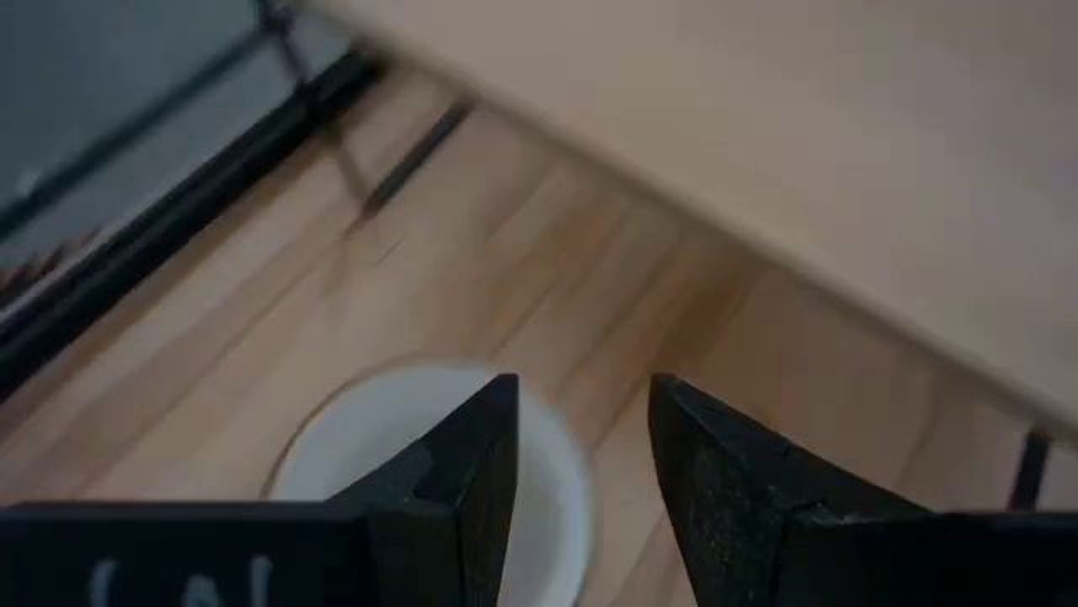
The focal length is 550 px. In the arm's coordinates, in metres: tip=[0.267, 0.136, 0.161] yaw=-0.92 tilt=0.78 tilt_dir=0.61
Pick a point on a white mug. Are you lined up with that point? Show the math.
White mug: at (529, 489)
Where the gripper would land if lowered vertically: (550, 493)
Gap right in the picture: about -0.009 m
Gap up in the picture: about 0.001 m
Picture right, in the arm's axes = (cos(yaw), sin(yaw)) = (cos(-0.92), sin(-0.92)) = (0.606, -0.796)
Picture up, in the arm's axes = (-sin(yaw), cos(yaw)) = (0.796, 0.606)
Move = gap right * picture right + gap up * picture up = -0.009 * (0.606, -0.796) + 0.001 * (0.796, 0.606) = (-0.005, 0.008) m
Target = tip + move = (0.267, 0.136) + (-0.005, 0.008) = (0.262, 0.144) m
Length of the move = sqrt((-0.005)^2 + 0.008^2) = 0.009 m
Lined up (within 0.02 m)? 0.009 < 0.02, so yes
